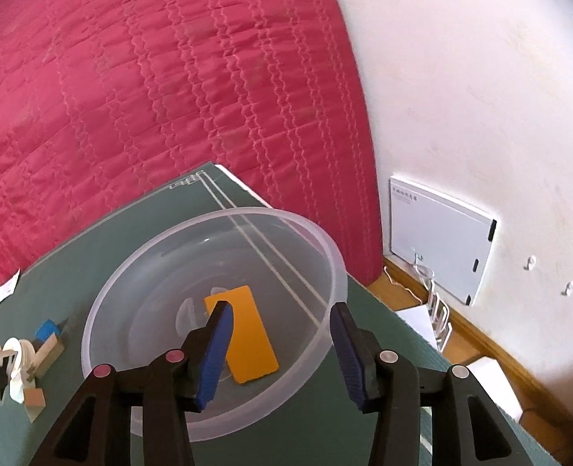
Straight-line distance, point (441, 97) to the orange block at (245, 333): 673 mm.
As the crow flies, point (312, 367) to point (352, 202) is 765 mm.
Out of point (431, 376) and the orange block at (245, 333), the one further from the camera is the orange block at (245, 333).
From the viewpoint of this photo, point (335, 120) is 682 mm away.
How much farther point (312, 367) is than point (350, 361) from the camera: 33 mm.
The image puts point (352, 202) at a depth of 828 mm.
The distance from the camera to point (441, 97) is 485 mm.
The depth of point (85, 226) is 487 mm.
